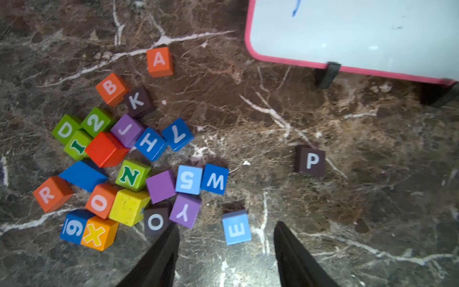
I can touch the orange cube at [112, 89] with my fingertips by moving 14.8 cm left, 4.8 cm up and 15.3 cm forward.
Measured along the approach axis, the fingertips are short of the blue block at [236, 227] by 6.3 cm.
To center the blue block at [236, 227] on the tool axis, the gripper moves 1.3 cm right and 8.5 cm down.
